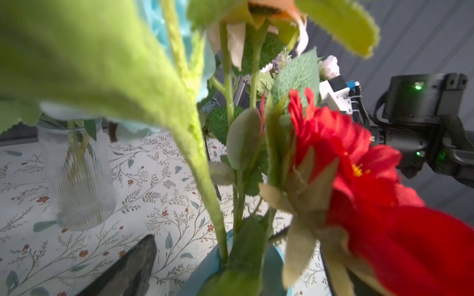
Operator: Is my end effector aligned on the blue vase @ [208, 267] inside 0.033 m?
(A) Yes (B) No
Robot: B
Operator: Along the approach vector, what's the offset from the TCP to the blue vase @ [208, 267]?
(A) 0.020 m (B) 0.031 m
Robot: A
